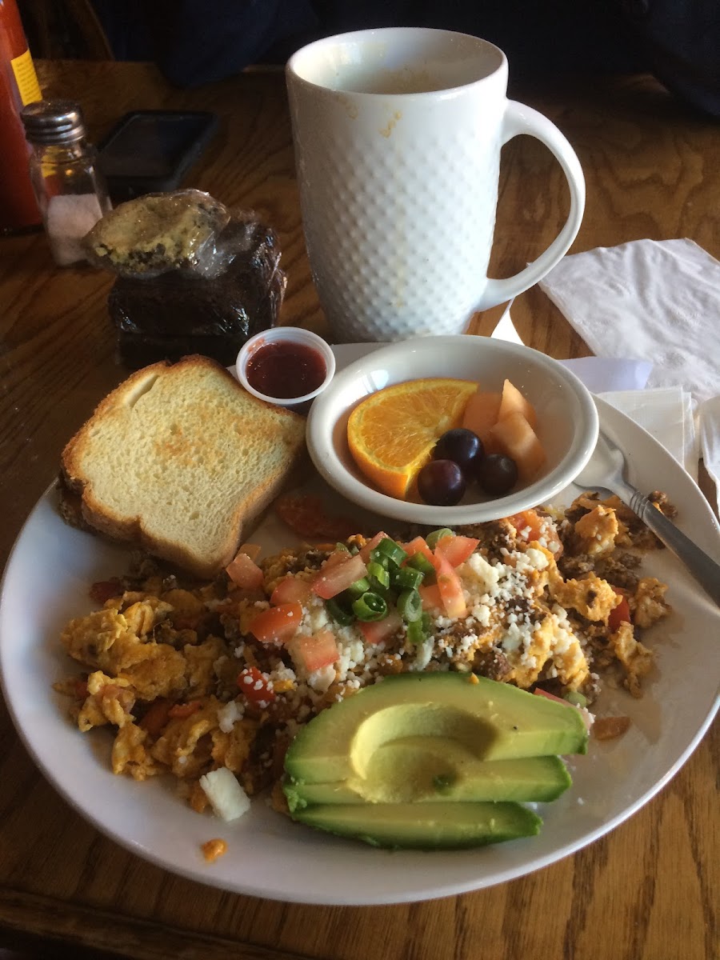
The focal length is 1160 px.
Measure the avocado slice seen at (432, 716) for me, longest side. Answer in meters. Roughly 0.092 meters.
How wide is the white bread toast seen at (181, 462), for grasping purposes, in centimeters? 10.3 centimeters wide.
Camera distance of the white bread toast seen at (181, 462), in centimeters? 49.2 centimeters, roughly.
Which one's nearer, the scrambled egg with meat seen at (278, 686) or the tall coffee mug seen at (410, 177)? The scrambled egg with meat, I think.
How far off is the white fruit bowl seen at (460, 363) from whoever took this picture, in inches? The depth is 20.0 inches.
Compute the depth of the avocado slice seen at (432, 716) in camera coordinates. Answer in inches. The camera is 14.9 inches from the avocado slice seen at (432, 716).
